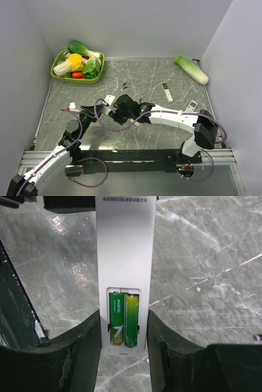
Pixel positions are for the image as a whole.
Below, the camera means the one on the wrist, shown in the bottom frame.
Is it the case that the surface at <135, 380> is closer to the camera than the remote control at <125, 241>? No.
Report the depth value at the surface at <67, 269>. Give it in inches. 10.7in, roughly.
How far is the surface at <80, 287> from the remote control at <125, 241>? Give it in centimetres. roughly 18.7cm
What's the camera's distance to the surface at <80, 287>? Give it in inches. It's 10.8in away.
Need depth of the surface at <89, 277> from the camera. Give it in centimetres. Looks like 27.3cm.
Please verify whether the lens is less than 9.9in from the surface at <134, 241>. Yes.
